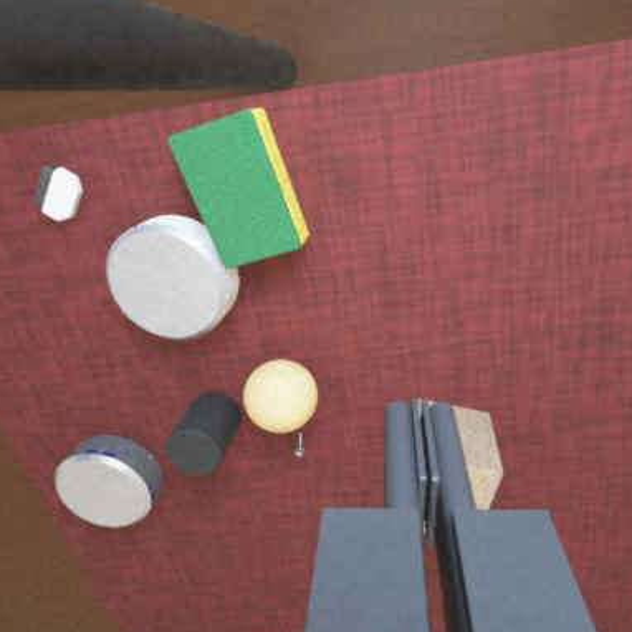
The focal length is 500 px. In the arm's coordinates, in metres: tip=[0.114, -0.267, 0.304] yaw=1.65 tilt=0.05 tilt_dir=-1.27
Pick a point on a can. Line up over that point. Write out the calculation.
Can: pixel (171, 278)
Going straight down, the gripper lands at: (414, 217)
Error right in the picture ≈ -0.166 m
Error up in the picture ≈ -0.038 m
Picture right, in the arm's axes = (cos(yaw), sin(yaw)) = (cos(1.65), sin(1.65)) = (-0.079, 0.997)
Picture up, in the arm's axes = (-sin(yaw), cos(yaw)) = (-0.997, -0.079)
Move = error right * picture right + error up * picture up = -0.166 * (-0.079, 0.997) + (-0.038) * (-0.997, -0.079) = (0.051, -0.163) m
New position = tip + move = (0.114, -0.267) + (0.051, -0.163) = (0.165, -0.430) m
Distance to move = sqrt(0.051^2 + (-0.163)^2) = 0.171 m
Lined up before the move (within 0.02 m)? 0.171 >= 0.02, so no
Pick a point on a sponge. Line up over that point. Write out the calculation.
Sponge: pixel (240, 187)
Going straight down, the gripper lands at: (414, 217)
Error right in the picture ≈ -0.111 m
Error up in the picture ≈ 0.023 m
Picture right, in the arm's axes = (cos(yaw), sin(yaw)) = (cos(1.65), sin(1.65)) = (-0.079, 0.997)
Picture up, in the arm's axes = (-sin(yaw), cos(yaw)) = (-0.997, -0.079)
Move = error right * picture right + error up * picture up = -0.111 * (-0.079, 0.997) + 0.023 * (-0.997, -0.079) = (-0.014, -0.112) m
New position = tip + move = (0.114, -0.267) + (-0.014, -0.112) = (0.100, -0.379) m
Distance to move = sqrt((-0.014)^2 + (-0.112)^2) = 0.113 m
Lined up before the move (within 0.02 m)? 0.113 >= 0.02, so no
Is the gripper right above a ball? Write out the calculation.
Ball: pixel (280, 396)
Going straight down, the gripper lands at: (414, 217)
Error right in the picture ≈ -0.093 m
Error up in the picture ≈ -0.119 m
Picture right, in the arm's axes = (cos(yaw), sin(yaw)) = (cos(1.65), sin(1.65)) = (-0.079, 0.997)
Picture up, in the arm's axes = (-sin(yaw), cos(yaw)) = (-0.997, -0.079)
Move = error right * picture right + error up * picture up = -0.093 * (-0.079, 0.997) + (-0.119) * (-0.997, -0.079) = (0.126, -0.083) m
New position = tip + move = (0.114, -0.267) + (0.126, -0.083) = (0.240, -0.350) m
Distance to move = sqrt(0.126^2 + (-0.083)^2) = 0.151 m
Lined up (within 0.02 m)? 0.151 >= 0.02, so no
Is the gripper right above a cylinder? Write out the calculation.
Cylinder: pixel (204, 434)
Going straight down, the gripper lands at: (414, 217)
Error right in the picture ≈ -0.153 m
Error up in the picture ≈ -0.153 m
Picture right, in the arm's axes = (cos(yaw), sin(yaw)) = (cos(1.65), sin(1.65)) = (-0.079, 0.997)
Picture up, in the arm's axes = (-sin(yaw), cos(yaw)) = (-0.997, -0.079)
Move = error right * picture right + error up * picture up = -0.153 * (-0.079, 0.997) + (-0.153) * (-0.997, -0.079) = (0.165, -0.140) m
New position = tip + move = (0.114, -0.267) + (0.165, -0.140) = (0.279, -0.407) m
Distance to move = sqrt(0.165^2 + (-0.140)^2) = 0.216 m
Lined up (within 0.02 m)? 0.216 >= 0.02, so no
